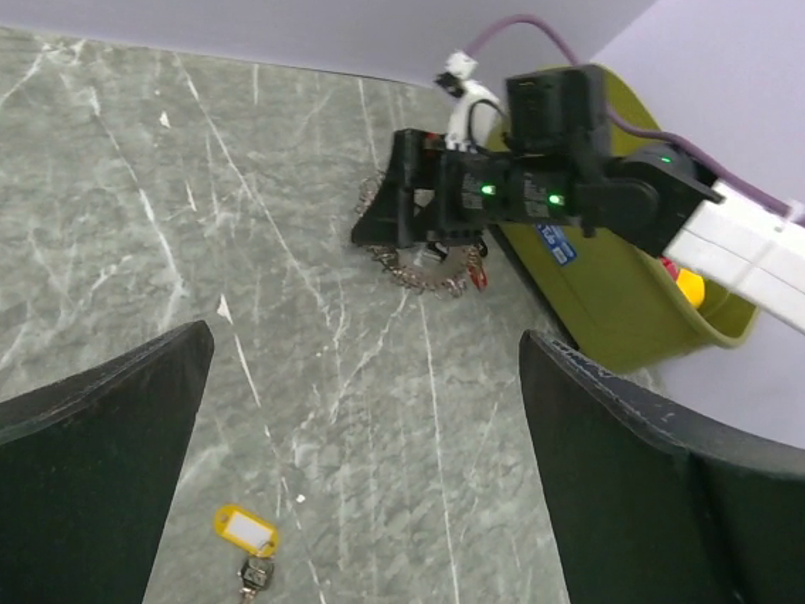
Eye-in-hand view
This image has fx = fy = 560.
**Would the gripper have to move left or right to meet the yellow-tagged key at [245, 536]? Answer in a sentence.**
Relative to the gripper, the yellow-tagged key at [245, 536] is on the left.

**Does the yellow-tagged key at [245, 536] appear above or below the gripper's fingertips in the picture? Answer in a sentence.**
The yellow-tagged key at [245, 536] appears below the gripper's fingertips in the picture.

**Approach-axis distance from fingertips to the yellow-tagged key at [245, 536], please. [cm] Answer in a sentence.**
Along where the gripper points, the separation between its tips and the yellow-tagged key at [245, 536] is 1.9 cm.

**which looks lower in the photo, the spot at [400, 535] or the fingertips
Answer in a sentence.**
The spot at [400, 535] is lower in the photo.

